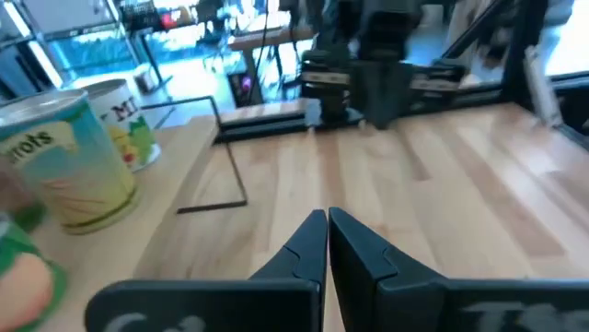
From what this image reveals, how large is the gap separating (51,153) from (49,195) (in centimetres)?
3.6

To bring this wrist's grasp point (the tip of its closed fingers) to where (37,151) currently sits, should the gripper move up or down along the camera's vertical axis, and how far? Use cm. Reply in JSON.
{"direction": "up", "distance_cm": 3.1}

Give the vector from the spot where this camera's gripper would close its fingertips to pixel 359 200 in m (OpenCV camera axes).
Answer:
(0.082, 0.027, 0.332)

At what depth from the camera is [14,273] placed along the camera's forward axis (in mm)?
160

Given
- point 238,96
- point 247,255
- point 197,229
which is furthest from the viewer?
point 238,96

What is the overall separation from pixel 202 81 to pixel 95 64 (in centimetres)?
155.1

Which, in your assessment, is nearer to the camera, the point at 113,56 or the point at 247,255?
the point at 247,255

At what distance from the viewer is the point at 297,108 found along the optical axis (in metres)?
0.717

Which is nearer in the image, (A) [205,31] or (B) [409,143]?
(B) [409,143]

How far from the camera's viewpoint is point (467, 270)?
0.322 metres

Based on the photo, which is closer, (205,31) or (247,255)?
(247,255)

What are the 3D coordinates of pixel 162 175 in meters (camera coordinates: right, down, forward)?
(-0.136, 0.007, 0.300)

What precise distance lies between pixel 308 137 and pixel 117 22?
3.936 metres

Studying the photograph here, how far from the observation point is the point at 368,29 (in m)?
0.322

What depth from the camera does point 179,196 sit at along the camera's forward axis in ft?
0.900

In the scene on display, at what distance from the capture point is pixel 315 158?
557mm

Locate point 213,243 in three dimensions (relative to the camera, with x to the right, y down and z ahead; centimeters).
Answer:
(-11.7, 10.3, 41.7)

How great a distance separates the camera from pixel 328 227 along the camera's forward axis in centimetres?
8.9

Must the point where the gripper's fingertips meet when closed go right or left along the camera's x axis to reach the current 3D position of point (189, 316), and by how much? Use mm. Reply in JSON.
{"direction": "left", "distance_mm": 23}

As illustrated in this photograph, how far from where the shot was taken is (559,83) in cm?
59.5

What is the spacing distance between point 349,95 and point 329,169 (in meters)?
0.193

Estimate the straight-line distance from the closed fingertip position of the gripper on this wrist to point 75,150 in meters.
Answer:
0.199

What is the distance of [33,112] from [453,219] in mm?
437

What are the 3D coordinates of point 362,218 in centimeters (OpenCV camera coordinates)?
(9.0, 6.7, 41.2)

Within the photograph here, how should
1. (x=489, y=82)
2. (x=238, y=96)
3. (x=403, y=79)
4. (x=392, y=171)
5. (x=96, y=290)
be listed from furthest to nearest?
(x=238, y=96) > (x=489, y=82) > (x=392, y=171) > (x=403, y=79) > (x=96, y=290)

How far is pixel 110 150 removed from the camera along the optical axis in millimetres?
238

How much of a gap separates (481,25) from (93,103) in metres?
0.616
